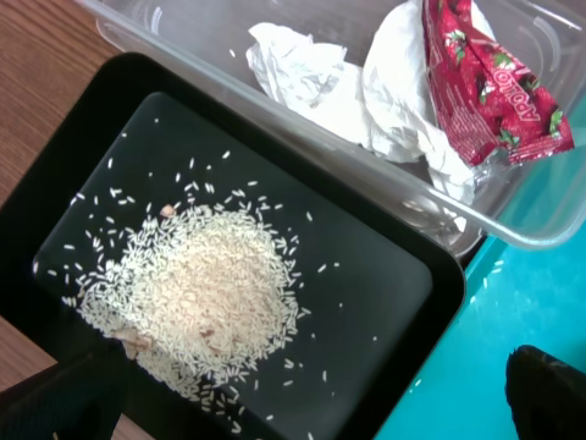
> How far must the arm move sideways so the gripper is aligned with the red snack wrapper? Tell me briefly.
It's 3.7in right.
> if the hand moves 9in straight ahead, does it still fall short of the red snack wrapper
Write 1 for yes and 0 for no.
0
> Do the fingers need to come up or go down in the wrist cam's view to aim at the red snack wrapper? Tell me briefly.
It's up.
